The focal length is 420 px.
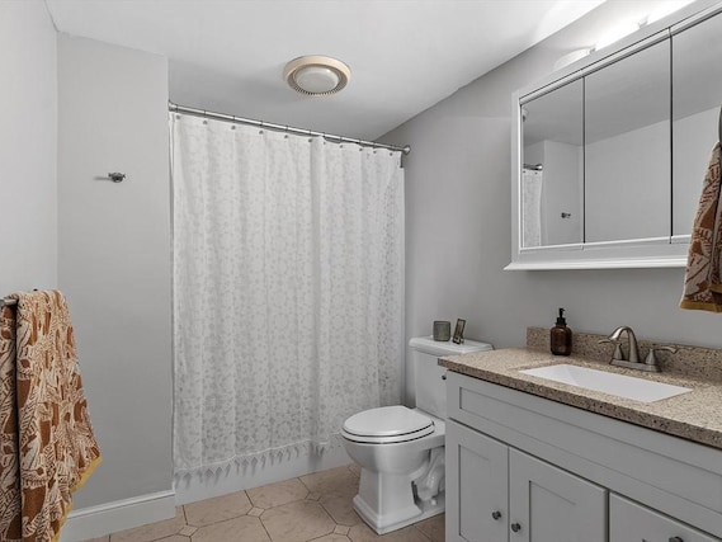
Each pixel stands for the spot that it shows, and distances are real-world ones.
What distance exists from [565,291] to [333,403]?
1.50 metres

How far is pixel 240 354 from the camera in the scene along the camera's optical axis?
7.68 feet

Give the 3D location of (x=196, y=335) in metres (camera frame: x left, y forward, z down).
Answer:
(0.87, 2.19, 0.34)

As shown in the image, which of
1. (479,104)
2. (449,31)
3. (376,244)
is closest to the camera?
(449,31)

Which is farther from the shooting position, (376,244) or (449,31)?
(376,244)

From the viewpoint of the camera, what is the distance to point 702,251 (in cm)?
89

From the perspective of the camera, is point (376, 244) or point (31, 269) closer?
point (31, 269)

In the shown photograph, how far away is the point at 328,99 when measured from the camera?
260 cm

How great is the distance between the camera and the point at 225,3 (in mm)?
1716

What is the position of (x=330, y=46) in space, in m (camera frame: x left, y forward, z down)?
(0.15, 2.06, -1.11)

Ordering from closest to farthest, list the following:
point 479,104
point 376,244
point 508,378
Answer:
point 508,378, point 479,104, point 376,244

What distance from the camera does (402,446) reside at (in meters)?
1.97

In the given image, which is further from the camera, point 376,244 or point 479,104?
point 376,244

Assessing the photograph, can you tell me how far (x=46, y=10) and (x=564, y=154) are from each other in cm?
228

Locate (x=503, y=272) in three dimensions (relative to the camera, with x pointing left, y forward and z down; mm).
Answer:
(-753, 2216, 7)

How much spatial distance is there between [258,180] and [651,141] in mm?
1864

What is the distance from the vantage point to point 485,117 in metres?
2.31

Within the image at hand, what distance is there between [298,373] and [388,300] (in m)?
0.81

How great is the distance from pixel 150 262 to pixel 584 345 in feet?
6.73

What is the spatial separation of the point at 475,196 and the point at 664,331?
3.81 feet

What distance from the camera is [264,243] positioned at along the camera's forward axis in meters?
2.40

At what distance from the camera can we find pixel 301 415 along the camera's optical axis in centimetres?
252

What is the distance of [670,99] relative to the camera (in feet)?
4.92
